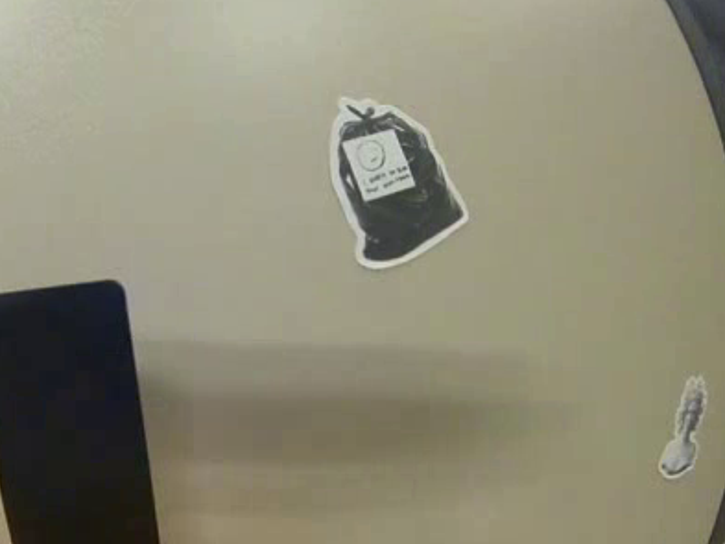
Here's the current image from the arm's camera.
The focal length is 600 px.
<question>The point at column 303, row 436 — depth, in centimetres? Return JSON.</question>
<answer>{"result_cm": 17.5}</answer>
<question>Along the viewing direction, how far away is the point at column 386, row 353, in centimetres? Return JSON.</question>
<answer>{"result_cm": 18.6}</answer>
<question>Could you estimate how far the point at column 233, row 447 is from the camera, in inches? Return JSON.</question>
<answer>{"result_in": 6.6}</answer>
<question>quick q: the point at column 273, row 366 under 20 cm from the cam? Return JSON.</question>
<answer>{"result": true}</answer>
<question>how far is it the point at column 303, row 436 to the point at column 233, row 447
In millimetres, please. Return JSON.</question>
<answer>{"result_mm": 22}</answer>
